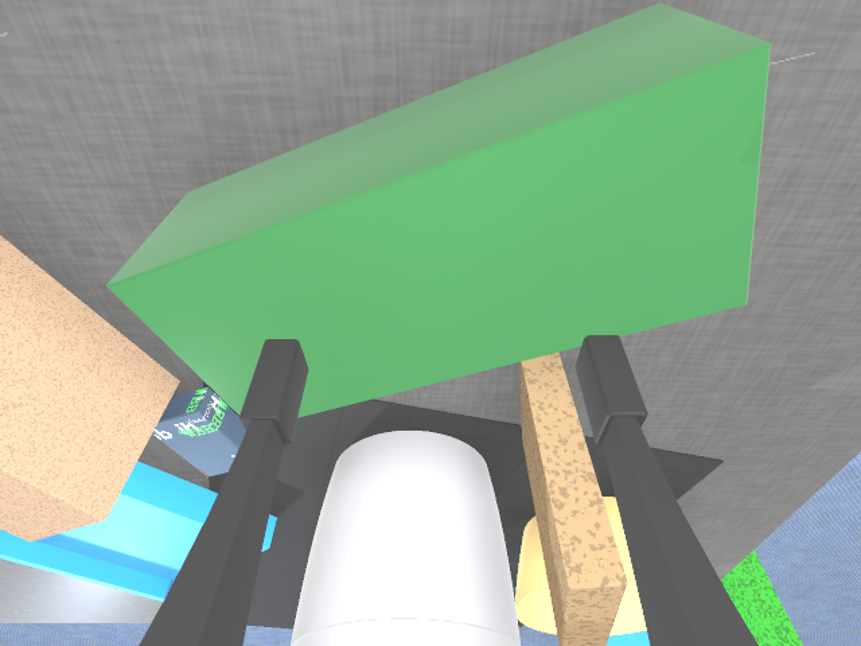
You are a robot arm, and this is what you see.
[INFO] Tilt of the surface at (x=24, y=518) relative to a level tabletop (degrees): 0
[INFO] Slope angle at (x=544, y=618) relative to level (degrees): 78
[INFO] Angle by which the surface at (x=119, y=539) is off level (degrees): 0
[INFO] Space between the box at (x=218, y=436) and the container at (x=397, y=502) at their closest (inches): 2
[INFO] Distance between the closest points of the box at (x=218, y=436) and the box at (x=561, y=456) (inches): 6
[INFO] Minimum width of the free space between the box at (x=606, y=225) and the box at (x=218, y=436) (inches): 3
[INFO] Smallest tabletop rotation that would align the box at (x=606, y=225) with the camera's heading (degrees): 70
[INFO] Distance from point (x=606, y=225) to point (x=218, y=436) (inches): 9
